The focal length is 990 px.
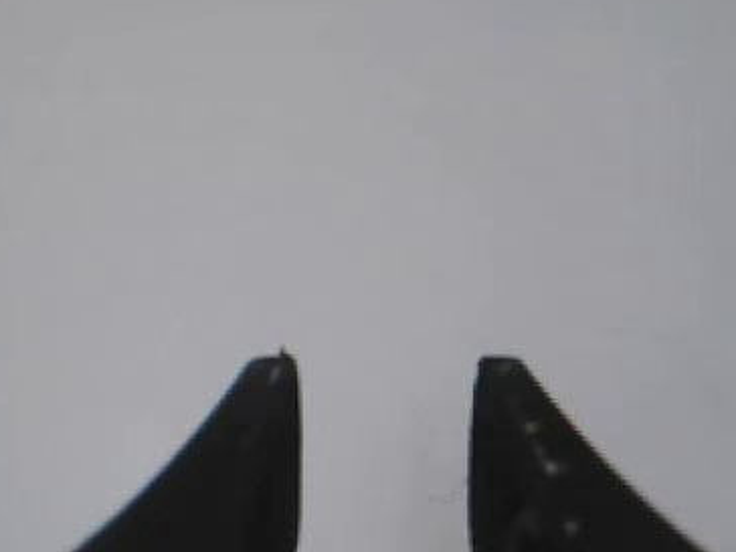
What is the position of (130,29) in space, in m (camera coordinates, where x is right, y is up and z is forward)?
(-0.110, 0.114, 0.449)

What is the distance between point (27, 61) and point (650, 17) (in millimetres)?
289

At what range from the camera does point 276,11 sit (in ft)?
1.50

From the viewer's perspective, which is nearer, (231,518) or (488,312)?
(231,518)

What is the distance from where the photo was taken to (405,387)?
36.4 cm

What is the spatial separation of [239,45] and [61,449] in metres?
0.20

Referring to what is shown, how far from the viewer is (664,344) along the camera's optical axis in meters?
0.38

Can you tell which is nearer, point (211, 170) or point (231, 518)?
point (231, 518)

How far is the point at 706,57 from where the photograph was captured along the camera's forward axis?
45.2 cm

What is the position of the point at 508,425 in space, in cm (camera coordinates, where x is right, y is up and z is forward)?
(1.4, -1.5, 10.1)

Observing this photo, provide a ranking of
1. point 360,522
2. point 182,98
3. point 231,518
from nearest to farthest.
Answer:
1. point 231,518
2. point 360,522
3. point 182,98

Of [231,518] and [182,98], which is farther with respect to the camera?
[182,98]

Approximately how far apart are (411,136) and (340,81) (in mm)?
44

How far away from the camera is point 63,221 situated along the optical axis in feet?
1.29

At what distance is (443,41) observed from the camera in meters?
0.45

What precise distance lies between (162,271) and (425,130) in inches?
5.01

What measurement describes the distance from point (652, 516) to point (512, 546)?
0.01m

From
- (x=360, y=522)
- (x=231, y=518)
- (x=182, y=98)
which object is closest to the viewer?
(x=231, y=518)

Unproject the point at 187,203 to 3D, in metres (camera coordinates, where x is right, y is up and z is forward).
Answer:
(-0.073, 0.029, 0.401)

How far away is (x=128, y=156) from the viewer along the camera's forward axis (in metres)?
0.41

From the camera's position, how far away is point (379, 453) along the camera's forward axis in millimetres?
352

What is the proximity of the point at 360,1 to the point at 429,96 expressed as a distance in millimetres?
67

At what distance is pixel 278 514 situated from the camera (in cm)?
10.3
